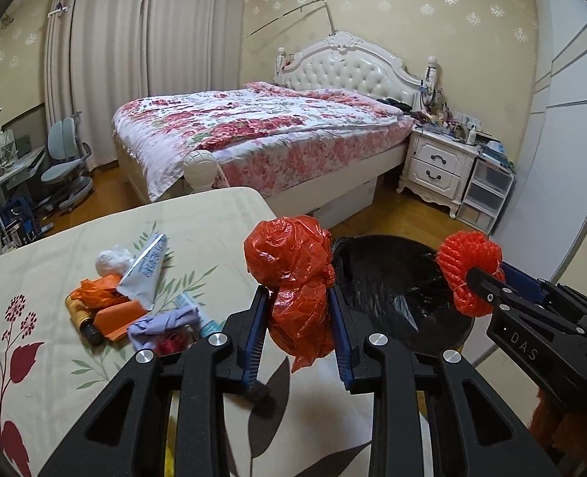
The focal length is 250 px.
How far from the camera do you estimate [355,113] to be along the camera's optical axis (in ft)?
4.17

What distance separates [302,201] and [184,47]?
8.728 feet

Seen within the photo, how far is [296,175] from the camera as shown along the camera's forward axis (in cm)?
92.4

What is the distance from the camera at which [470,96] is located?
1411mm

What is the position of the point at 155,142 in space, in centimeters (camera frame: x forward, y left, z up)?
(72.4, 49.1, 33.5)

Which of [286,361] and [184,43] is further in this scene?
[184,43]

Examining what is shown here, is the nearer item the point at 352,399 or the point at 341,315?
the point at 341,315

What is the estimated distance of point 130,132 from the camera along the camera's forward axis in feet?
3.15

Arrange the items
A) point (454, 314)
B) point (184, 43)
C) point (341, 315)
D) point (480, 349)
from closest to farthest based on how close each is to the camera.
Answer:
point (341, 315) → point (454, 314) → point (480, 349) → point (184, 43)

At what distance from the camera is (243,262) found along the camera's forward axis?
288 mm

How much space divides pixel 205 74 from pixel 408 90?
2.36 meters

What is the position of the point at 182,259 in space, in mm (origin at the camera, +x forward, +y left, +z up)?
(283, 137, -26)

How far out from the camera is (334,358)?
200 mm

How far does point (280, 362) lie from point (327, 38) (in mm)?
2829

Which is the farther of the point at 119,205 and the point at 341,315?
the point at 119,205

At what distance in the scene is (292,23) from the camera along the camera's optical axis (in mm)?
2152

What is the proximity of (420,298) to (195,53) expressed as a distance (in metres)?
3.27

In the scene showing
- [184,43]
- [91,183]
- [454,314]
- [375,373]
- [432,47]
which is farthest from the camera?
[184,43]

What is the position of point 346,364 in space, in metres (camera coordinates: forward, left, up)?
(0.072, -0.017, -0.041)

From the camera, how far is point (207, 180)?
23.90 inches

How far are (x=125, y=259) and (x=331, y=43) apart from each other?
2731mm

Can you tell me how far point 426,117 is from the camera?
160.3cm

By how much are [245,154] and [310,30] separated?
2.55 meters
